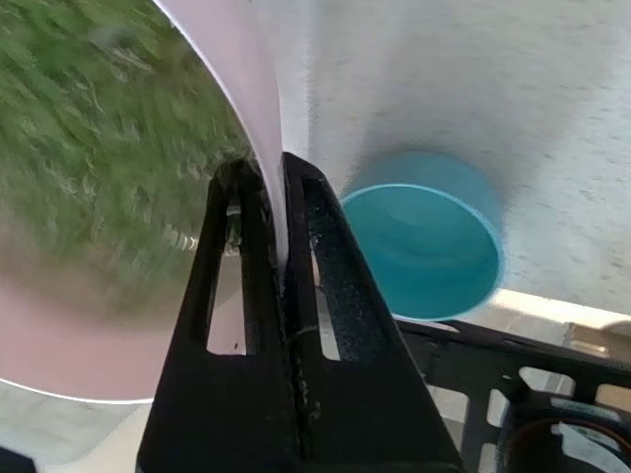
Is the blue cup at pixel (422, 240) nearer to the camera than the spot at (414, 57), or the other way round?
It's the spot at (414, 57).
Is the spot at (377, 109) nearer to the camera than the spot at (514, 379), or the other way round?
It's the spot at (377, 109).
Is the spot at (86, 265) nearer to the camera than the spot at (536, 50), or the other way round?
It's the spot at (86, 265).
